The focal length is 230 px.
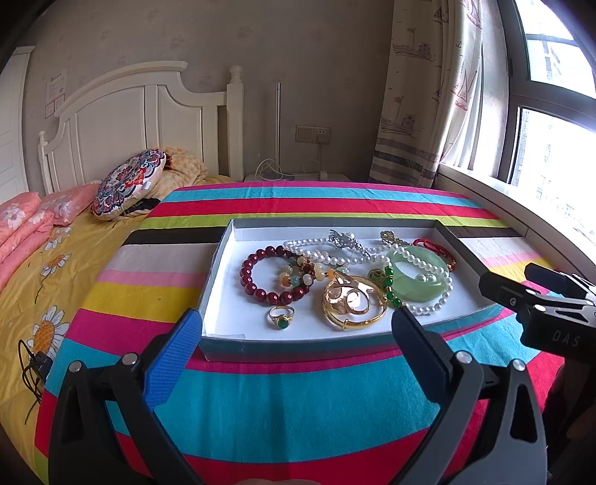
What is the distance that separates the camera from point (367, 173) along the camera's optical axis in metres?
1.195

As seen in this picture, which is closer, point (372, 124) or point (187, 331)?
point (187, 331)

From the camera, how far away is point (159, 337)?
79 millimetres

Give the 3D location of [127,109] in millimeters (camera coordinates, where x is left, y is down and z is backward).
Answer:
(883, -707, -792)

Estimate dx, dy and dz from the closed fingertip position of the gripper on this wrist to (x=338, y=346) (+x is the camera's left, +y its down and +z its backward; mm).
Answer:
(-28, 33, -12)

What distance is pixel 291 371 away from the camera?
14.6cm

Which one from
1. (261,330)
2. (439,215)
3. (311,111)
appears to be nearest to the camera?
(261,330)

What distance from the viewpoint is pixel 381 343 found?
0.148 m

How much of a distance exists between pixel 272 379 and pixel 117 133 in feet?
4.496

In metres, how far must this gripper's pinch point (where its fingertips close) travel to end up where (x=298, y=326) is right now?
0.058

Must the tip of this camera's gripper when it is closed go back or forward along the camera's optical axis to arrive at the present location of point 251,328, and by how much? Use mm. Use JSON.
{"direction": "forward", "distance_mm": 45}

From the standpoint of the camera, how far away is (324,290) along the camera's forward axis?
19.6cm

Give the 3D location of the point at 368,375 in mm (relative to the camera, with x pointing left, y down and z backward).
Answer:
(-51, 94, -142)

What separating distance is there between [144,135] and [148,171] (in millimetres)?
453

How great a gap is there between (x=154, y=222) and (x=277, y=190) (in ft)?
0.822

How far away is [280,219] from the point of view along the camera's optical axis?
281 millimetres

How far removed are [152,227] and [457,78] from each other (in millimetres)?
890

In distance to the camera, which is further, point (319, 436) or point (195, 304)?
point (195, 304)

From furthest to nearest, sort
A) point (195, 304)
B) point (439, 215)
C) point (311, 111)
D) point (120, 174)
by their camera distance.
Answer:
point (311, 111) → point (120, 174) → point (439, 215) → point (195, 304)

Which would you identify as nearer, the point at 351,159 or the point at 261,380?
the point at 261,380

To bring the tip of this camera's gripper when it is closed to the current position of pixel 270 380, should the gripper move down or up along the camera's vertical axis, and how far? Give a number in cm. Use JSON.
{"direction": "down", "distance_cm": 5.8}

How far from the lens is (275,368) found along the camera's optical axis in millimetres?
148

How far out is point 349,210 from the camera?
0.386 metres

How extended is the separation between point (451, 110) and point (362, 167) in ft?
2.201

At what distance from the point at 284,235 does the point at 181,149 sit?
979mm

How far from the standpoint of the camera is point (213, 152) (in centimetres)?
101.4

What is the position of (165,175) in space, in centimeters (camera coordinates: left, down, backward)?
(53.2, -28.3, -79.0)
